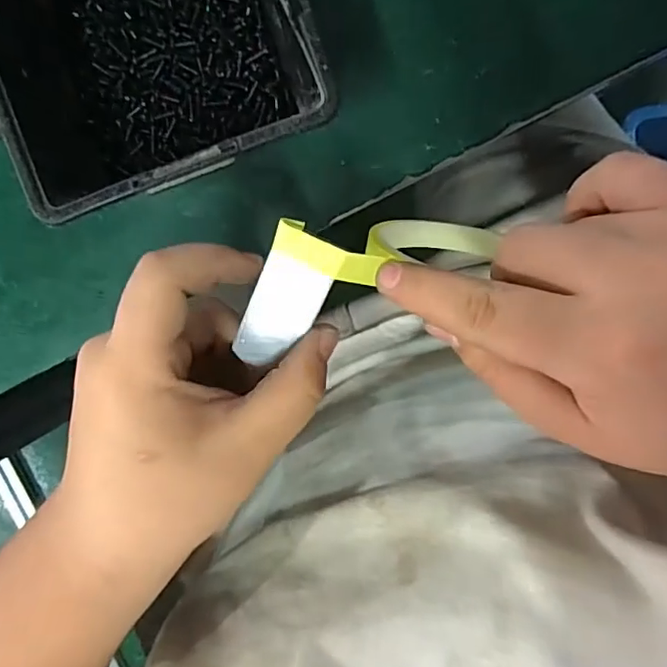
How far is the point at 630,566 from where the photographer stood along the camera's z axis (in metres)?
0.210

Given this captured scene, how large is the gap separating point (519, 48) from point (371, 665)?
259mm

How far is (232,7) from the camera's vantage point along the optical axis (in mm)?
238

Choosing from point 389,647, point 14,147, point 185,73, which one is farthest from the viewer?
point 185,73

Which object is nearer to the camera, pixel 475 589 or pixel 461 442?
pixel 475 589

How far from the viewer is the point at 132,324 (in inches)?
7.26

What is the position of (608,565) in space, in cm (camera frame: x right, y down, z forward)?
(9.4, 7.9, 21.2)

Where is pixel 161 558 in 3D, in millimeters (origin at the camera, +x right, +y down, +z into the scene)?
(-65, 83, 214)

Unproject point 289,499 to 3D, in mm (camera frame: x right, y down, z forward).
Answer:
(-23, 82, 292)

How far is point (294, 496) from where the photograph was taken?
0.291m

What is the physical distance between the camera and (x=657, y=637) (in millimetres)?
188

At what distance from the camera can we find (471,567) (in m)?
0.224

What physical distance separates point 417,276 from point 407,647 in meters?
0.132

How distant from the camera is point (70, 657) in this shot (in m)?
0.224

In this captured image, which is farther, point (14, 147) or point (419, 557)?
point (419, 557)

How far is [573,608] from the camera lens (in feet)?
0.665

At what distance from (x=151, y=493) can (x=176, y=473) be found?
1.2 centimetres

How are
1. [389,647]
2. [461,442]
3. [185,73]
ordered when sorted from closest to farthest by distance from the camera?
[389,647] → [185,73] → [461,442]

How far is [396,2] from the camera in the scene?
252 millimetres

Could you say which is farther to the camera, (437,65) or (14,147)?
(437,65)

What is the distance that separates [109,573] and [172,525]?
0.100 feet

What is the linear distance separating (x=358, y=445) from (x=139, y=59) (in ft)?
0.683

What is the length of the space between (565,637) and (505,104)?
0.208 m
